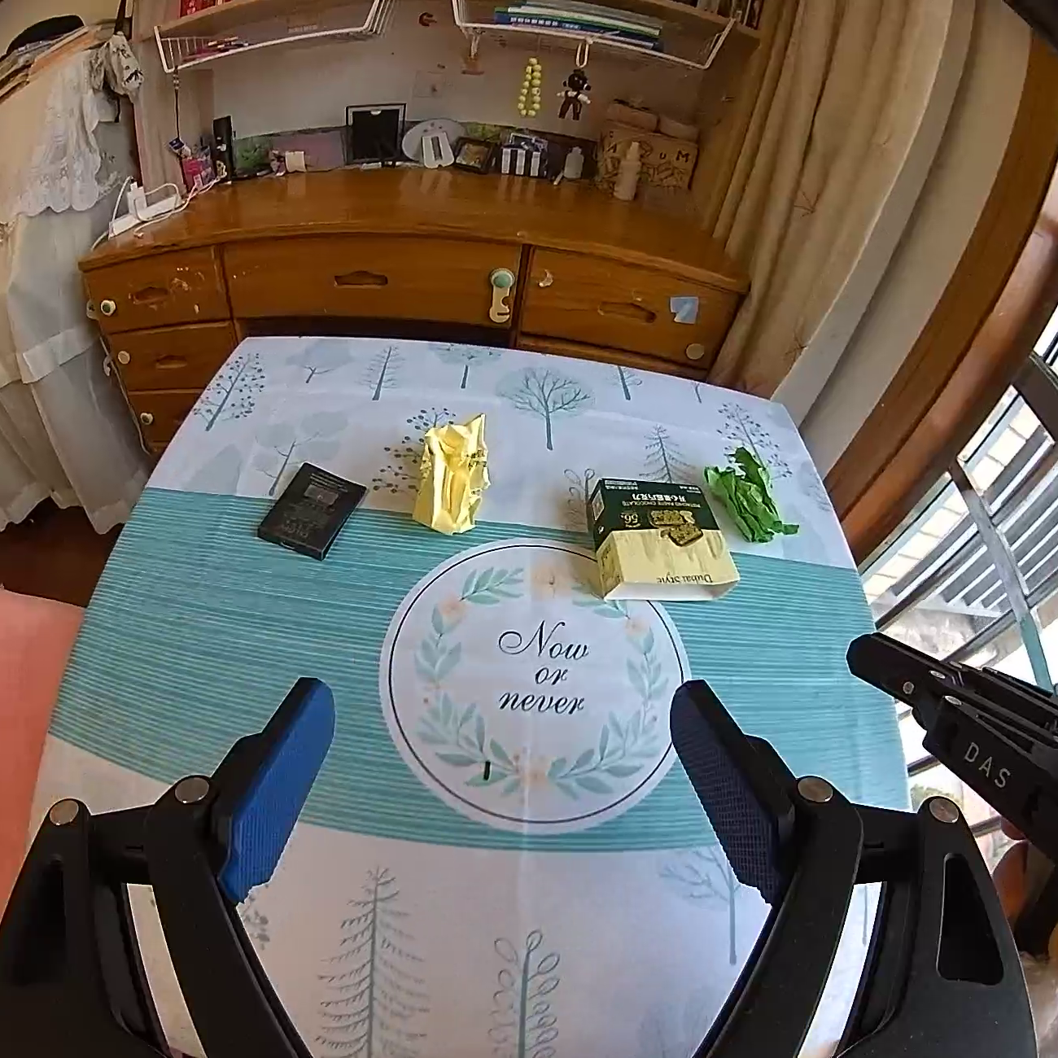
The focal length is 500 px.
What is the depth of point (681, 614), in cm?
35.9
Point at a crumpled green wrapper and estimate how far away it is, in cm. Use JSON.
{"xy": [749, 493], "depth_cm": 39.1}
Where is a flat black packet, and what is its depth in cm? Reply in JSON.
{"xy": [312, 511], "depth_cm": 36.8}
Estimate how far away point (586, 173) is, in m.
0.878
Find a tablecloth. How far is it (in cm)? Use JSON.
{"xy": [220, 619], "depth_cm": 31.7}
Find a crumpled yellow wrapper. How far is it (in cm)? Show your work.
Location: (452, 477)
Endpoints: (446, 534), (460, 423)
Apparent size = √((460 - 446)² + (534 - 423)²) = 112 px
Physical size ≈ 7.8 cm
Distance = focal length × physical size / apparent size = 500 × 7.8 / 112 = 34.8 cm
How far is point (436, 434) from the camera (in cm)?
33.2
